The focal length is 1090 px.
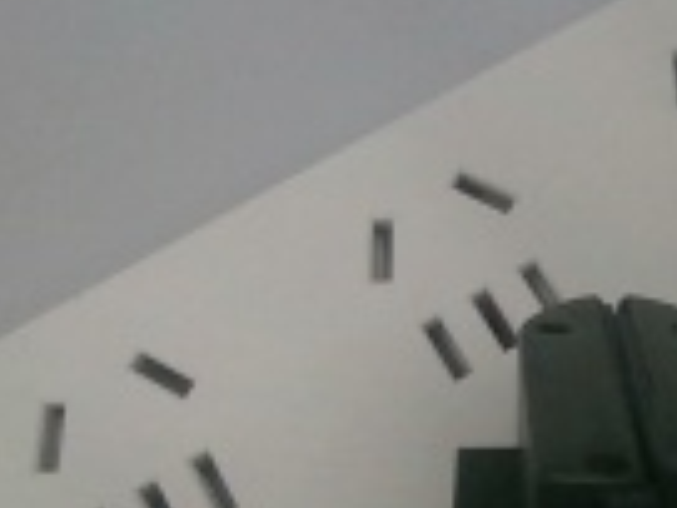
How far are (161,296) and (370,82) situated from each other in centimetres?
5.9

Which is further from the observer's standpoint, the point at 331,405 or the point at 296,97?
the point at 296,97

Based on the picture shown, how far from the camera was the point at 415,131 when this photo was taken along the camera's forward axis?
0.434 ft

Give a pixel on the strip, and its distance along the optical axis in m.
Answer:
(435, 341), 0.122 m

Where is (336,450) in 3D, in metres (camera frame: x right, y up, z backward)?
(0.000, -0.022, -0.119)

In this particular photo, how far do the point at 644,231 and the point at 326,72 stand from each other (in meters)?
0.069

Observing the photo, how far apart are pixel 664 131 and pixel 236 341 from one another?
5.6cm

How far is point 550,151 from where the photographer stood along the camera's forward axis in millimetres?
128

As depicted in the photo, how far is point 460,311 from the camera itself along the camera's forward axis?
123 mm

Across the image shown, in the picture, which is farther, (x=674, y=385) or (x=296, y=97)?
(x=296, y=97)

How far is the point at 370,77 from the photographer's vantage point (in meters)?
0.173

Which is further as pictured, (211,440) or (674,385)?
(211,440)

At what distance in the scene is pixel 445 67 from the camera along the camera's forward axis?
0.564 feet

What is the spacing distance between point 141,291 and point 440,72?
0.065 m

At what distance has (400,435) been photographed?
0.118 meters

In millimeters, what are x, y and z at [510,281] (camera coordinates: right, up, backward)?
(20, -3, -123)

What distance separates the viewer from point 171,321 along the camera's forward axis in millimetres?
129

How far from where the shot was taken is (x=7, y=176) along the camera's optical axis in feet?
0.581
